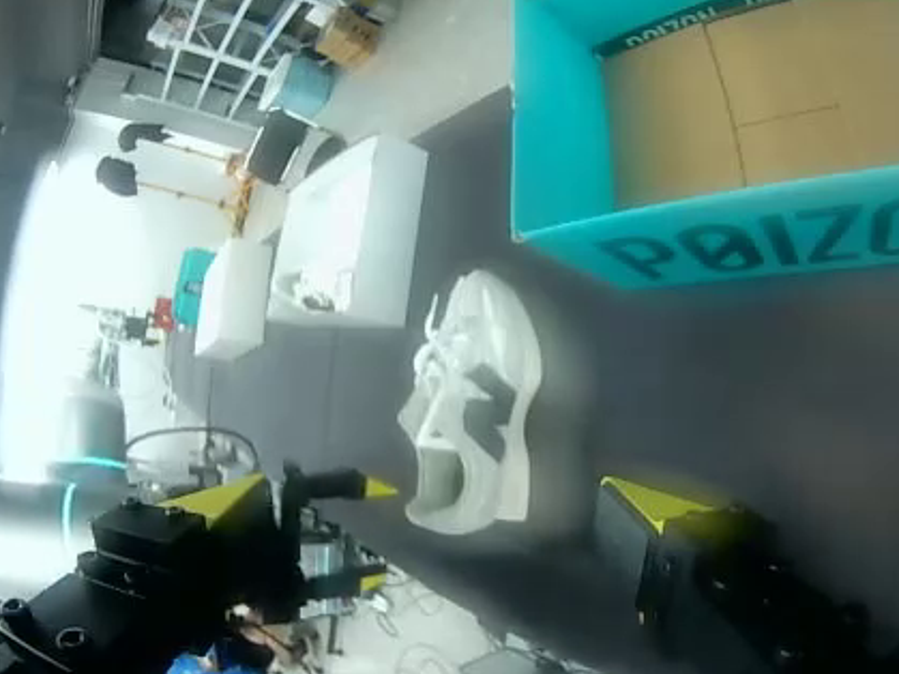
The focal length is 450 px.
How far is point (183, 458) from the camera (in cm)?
380.5
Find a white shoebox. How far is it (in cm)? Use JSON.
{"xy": [322, 271], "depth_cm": 75.4}
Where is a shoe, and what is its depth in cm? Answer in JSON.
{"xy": [477, 368], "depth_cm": 45.4}
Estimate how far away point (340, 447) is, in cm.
77.9
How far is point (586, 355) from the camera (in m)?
0.430
